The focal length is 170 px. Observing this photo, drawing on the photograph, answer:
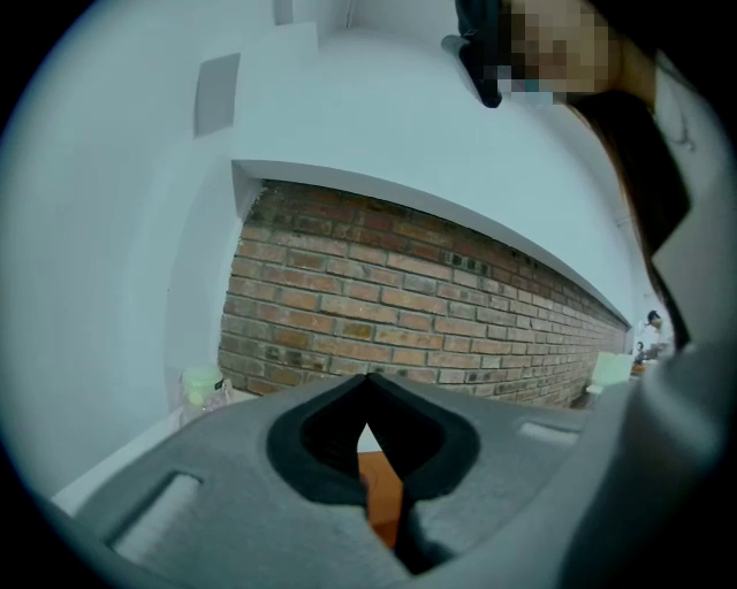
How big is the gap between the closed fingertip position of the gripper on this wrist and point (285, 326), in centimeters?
45.3

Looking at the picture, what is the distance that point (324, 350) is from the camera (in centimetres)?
49.2

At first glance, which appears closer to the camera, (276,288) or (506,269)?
(276,288)

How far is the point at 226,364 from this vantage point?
43.8 centimetres

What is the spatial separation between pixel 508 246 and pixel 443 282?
1.321 feet

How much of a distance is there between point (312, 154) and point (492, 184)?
0.582m

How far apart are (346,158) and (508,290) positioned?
30.29 inches

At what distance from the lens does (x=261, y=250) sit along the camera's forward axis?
1.584 ft

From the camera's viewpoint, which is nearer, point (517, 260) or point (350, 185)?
point (350, 185)

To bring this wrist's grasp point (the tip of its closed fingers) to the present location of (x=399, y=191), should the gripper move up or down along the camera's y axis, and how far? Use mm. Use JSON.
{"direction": "up", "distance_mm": 334}

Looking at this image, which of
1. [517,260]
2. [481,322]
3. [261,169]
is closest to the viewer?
[261,169]

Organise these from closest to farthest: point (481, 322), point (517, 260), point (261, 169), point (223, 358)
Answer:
point (261, 169) → point (223, 358) → point (481, 322) → point (517, 260)

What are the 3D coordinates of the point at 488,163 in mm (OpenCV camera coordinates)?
(446, -476, 481)

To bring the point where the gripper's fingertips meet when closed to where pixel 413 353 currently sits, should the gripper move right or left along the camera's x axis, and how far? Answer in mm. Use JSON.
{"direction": "right", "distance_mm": 139}

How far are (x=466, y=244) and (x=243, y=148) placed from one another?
79.3 centimetres

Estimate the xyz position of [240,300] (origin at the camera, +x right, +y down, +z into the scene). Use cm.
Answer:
(-39.0, 2.7, 46.1)

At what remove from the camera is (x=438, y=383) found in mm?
541

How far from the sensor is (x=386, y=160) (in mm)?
406

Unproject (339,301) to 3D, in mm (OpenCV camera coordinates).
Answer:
(-86, 29, 510)

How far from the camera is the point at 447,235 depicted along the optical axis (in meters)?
0.585

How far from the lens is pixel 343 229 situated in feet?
1.730

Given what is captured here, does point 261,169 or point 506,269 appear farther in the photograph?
point 506,269

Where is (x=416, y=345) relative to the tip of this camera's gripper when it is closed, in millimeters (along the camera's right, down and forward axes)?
(147, 120, 428)

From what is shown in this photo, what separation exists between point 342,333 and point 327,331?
0.145ft

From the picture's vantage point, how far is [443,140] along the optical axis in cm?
45.1

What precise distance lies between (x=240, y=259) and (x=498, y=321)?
3.132 feet

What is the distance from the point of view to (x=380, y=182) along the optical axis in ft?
1.364
